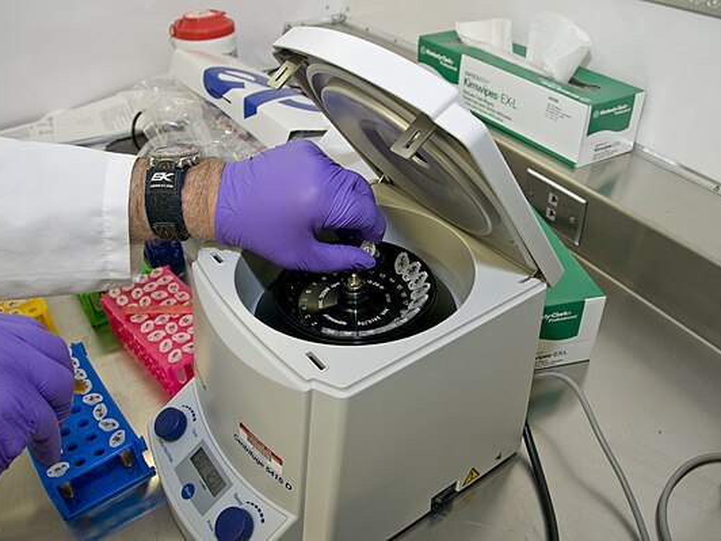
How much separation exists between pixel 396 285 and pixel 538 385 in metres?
0.32

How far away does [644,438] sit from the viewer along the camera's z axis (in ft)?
3.05

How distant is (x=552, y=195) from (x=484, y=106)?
22 centimetres

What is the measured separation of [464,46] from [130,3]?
0.82 meters

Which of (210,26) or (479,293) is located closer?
(479,293)

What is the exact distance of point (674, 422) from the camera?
3.13 feet

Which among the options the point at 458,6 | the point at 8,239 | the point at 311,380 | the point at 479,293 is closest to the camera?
the point at 311,380

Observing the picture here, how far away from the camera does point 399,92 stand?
22.6 inches

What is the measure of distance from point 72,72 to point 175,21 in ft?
0.92

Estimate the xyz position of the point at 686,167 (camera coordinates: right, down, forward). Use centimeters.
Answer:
(56, -18, 114)

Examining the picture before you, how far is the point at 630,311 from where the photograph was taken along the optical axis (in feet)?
3.72

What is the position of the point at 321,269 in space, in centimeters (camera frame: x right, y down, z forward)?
(-5, 0, 81)

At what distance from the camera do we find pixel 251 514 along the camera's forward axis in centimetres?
71

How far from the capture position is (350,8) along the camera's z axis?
6.09 ft

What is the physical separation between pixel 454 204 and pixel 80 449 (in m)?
0.56

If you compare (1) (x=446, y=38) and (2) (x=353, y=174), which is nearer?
(2) (x=353, y=174)

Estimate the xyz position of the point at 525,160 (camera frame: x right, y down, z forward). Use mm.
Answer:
(306, -204, 1237)

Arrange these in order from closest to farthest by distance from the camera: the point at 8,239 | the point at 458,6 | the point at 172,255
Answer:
the point at 8,239 < the point at 172,255 < the point at 458,6

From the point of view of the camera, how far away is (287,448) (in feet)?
2.12

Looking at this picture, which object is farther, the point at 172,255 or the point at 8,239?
the point at 172,255

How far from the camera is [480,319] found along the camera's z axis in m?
0.68

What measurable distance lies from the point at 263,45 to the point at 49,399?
51.5 inches

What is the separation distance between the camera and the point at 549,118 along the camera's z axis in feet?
3.84
